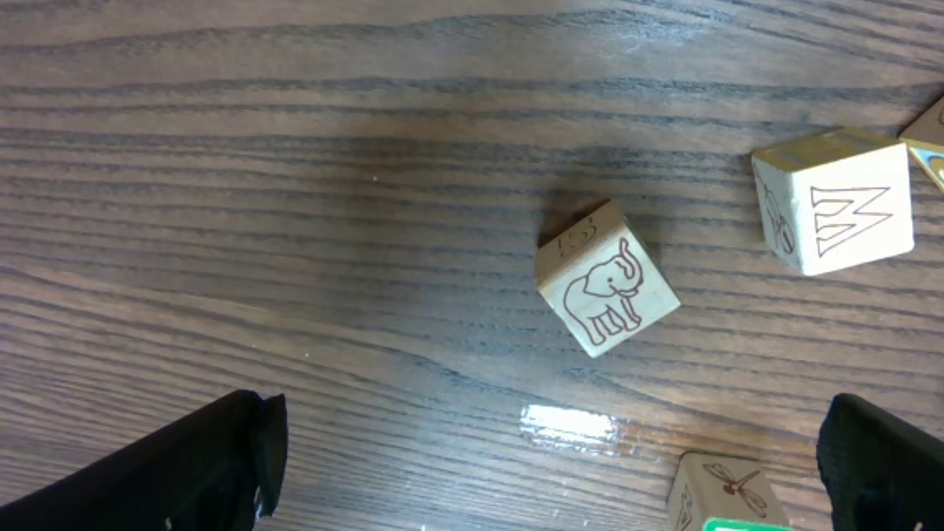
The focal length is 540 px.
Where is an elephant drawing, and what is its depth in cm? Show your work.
Position in the image: (599, 292)
Opposite edges: (580, 322), (641, 274)
Apparent size = √((641 - 580)² + (322 - 274)²) = 78 px
True size ≈ 2.2 cm
Distance from the camera = focal length × true size / apparent size = 540 × 2.2 / 78 = 15.2 cm
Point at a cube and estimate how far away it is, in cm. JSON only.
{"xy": [832, 175], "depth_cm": 14.0}
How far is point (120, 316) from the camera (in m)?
0.189
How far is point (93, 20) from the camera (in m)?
0.159
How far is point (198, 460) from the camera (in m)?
0.075
